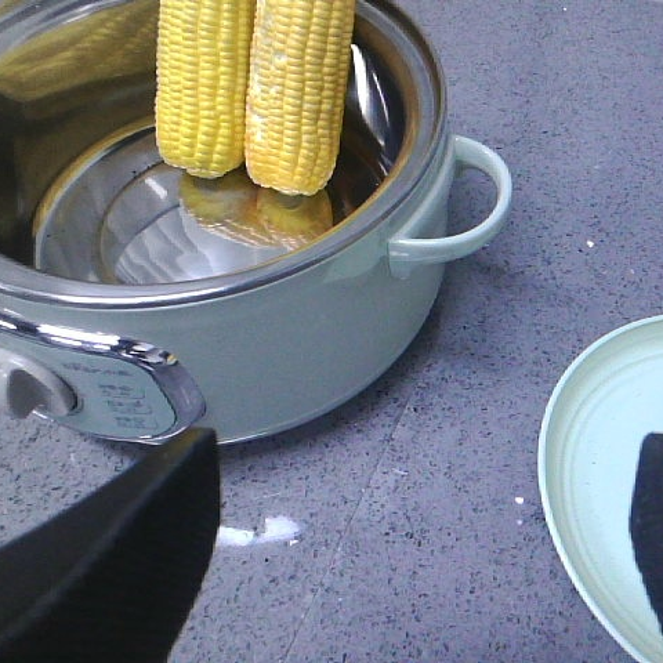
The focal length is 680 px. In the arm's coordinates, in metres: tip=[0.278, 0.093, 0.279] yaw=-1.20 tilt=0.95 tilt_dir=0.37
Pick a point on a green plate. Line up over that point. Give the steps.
Green plate: at (641, 402)
Where the gripper would land: (423, 649)
Gap right in the image ≈ 0.114 m
Gap up in the image ≈ 0.118 m
Image right, in the arm's axes = (cos(yaw), sin(yaw)) = (cos(-1.20), sin(-1.20)) = (0.362, -0.932)
Image up, in the arm's axes = (-sin(yaw), cos(yaw)) = (0.932, 0.362)
Move = gap right * image right + gap up * image up = 0.114 * (0.362, -0.932) + 0.118 * (0.932, 0.362) = (0.151, -0.064) m
Goal = tip + move = (0.278, 0.093) + (0.151, -0.064) = (0.429, 0.029) m
Distance to move = sqrt(0.151^2 + (-0.064)^2) = 0.164 m
Lined up before moving (within 0.02 m)? 0.164 >= 0.02, so no
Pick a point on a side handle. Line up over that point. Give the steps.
Side handle: at (475, 195)
Where the gripper would land: (423, 649)
Gap right in the image ≈ 0.032 m
Gap up in the image ≈ 0.279 m
Image right, in the arm's axes = (cos(yaw), sin(yaw)) = (cos(-1.20), sin(-1.20)) = (0.362, -0.932)
Image up, in the arm's axes = (-sin(yaw), cos(yaw)) = (0.932, 0.362)
Move = gap right * image right + gap up * image up = 0.032 * (0.362, -0.932) + 0.279 * (0.932, 0.362) = (0.272, 0.071) m
Goal = tip + move = (0.278, 0.093) + (0.272, 0.071) = (0.550, 0.164) m
Distance to move = sqrt(0.272^2 + 0.071^2) = 0.281 m
Lined up before moving (within 0.02 m)? 0.281 >= 0.02, so no
